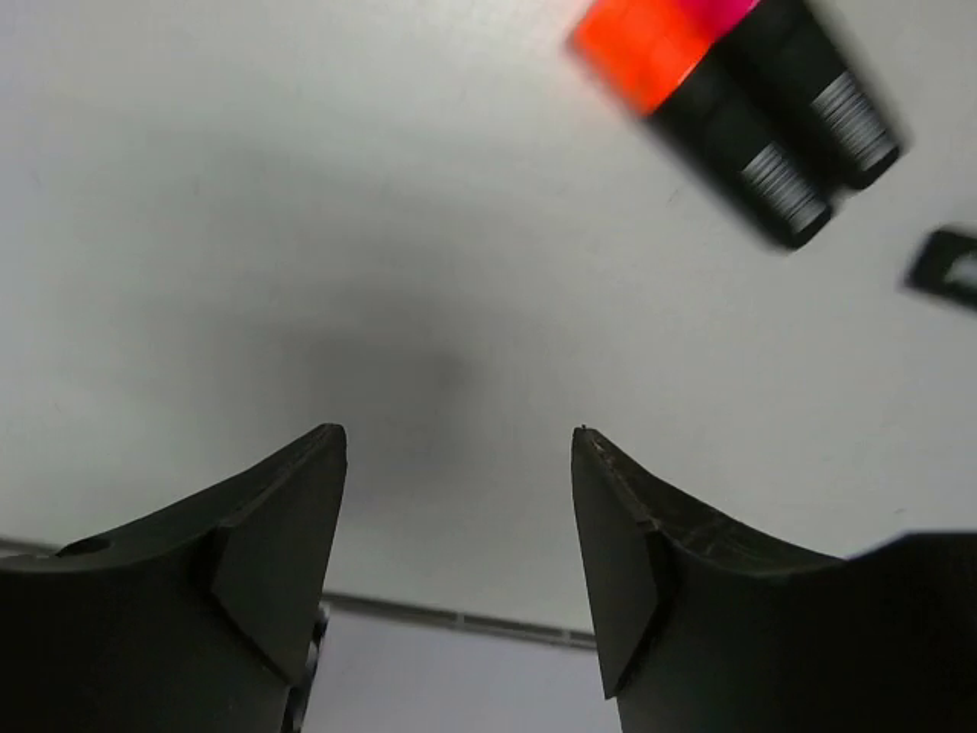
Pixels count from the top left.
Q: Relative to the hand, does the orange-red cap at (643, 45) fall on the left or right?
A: right
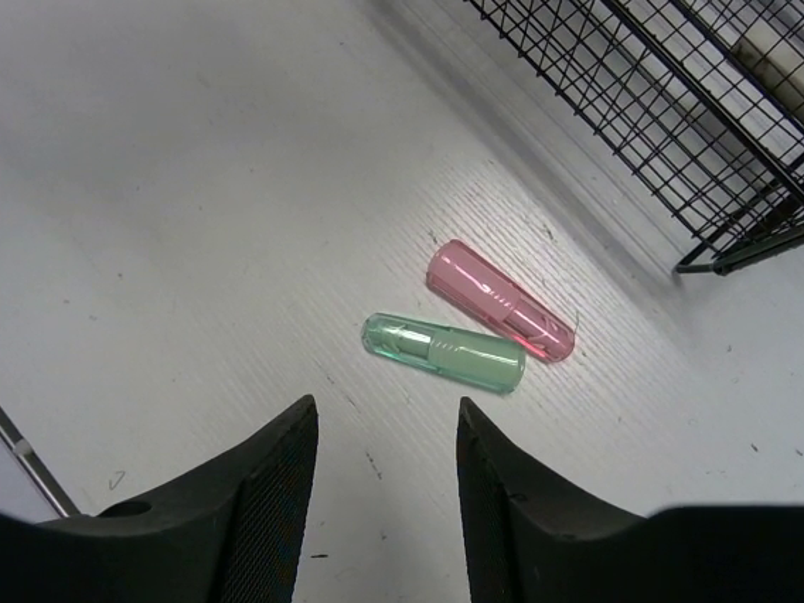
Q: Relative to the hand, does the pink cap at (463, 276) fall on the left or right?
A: right
